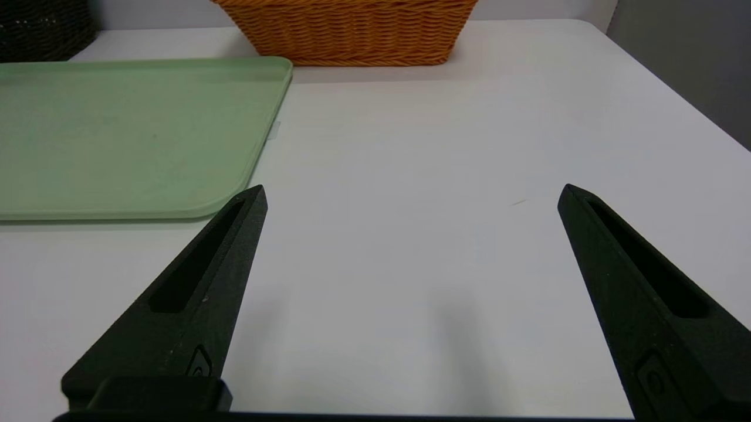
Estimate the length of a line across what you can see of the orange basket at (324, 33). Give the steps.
Actual size ≈ 23.7 cm
Edge pixels: (243, 33), (459, 33)
Apparent size = 459 - 243 = 216 px
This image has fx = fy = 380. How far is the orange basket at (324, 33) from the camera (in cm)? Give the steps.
Distance = focal length * actual size / apparent size = 380 * 23.7 / 216 = 41.7 cm
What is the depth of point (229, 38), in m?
0.528
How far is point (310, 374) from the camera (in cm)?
18.5
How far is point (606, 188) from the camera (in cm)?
27.7
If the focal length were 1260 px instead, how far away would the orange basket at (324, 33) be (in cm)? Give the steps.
Distance = focal length * actual size / apparent size = 1260 * 23.7 / 216 = 138.2 cm
